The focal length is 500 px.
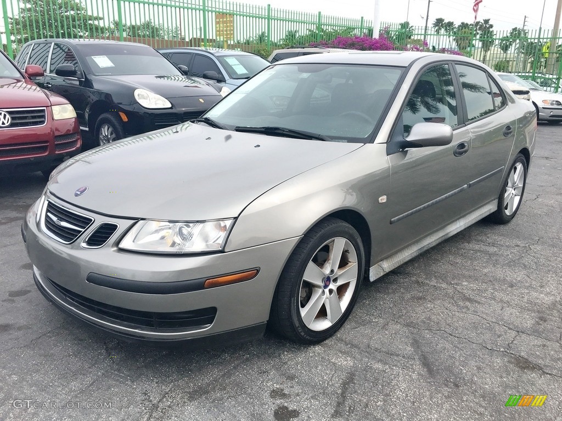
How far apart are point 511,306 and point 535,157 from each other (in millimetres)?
6512

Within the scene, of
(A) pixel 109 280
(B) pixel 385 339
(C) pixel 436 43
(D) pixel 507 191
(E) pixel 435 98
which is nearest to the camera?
(A) pixel 109 280

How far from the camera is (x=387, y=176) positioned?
2984 millimetres

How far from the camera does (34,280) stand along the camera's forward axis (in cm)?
281

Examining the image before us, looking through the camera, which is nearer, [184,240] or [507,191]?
[184,240]

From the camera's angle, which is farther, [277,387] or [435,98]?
[435,98]

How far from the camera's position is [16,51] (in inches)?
424

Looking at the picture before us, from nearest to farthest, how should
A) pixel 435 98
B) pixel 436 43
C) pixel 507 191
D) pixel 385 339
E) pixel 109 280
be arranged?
pixel 109 280
pixel 385 339
pixel 435 98
pixel 507 191
pixel 436 43

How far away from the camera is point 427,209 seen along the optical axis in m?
3.42

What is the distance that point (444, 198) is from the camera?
11.8 ft

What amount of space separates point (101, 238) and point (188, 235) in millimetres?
430

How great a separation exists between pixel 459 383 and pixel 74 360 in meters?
1.93

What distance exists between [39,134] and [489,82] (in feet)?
14.5

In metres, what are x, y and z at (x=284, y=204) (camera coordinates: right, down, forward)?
(0.02, -0.03, 2.43)

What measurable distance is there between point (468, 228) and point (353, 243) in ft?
7.90

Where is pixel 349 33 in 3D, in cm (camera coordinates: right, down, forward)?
(276, -710, 2014)

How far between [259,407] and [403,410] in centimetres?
65

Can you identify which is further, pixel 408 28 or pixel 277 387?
pixel 408 28

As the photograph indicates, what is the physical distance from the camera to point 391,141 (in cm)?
307

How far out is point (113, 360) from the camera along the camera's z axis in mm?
2561

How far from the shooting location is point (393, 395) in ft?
7.72

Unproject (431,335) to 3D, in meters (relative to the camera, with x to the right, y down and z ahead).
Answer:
(0.86, 0.72, 2.88)

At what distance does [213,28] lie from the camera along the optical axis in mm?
14758
